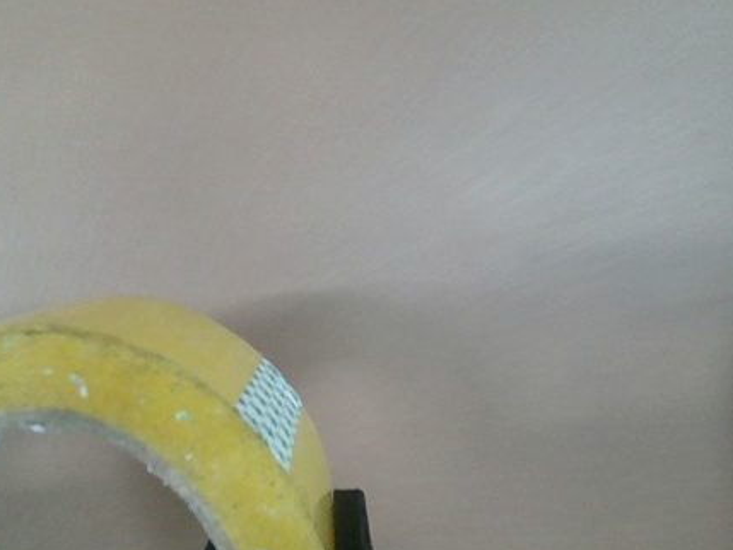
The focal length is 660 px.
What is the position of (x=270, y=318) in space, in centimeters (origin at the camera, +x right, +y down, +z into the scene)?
(-3.1, 1.4, 21.4)

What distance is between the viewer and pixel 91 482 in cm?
20.8

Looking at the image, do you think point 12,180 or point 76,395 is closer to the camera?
point 76,395

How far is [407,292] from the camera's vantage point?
0.218m

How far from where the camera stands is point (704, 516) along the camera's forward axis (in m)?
0.227

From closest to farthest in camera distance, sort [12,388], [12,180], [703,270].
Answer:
1. [12,388]
2. [12,180]
3. [703,270]

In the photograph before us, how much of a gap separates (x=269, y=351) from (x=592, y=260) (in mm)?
111

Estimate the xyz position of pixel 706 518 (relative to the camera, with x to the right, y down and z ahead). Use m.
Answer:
(0.116, 0.083, 0.227)

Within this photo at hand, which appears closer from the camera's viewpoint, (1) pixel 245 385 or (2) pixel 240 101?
(1) pixel 245 385

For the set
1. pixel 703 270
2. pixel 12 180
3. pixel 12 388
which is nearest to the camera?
pixel 12 388

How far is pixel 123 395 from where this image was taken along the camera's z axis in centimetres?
10.8

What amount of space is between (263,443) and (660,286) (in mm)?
166

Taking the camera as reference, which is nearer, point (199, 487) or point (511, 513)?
point (199, 487)

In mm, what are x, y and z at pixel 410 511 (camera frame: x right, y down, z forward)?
(15, 79, 219)

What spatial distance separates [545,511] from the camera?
22.3 centimetres

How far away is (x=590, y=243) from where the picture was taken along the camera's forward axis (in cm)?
22.4

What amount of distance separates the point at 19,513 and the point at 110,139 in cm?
12.4

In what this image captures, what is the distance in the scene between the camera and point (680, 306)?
0.227 metres

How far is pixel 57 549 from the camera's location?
0.206 metres

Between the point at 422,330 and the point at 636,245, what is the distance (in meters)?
0.078

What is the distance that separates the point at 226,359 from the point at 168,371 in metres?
0.023

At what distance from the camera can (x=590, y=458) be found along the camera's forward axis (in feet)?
0.737
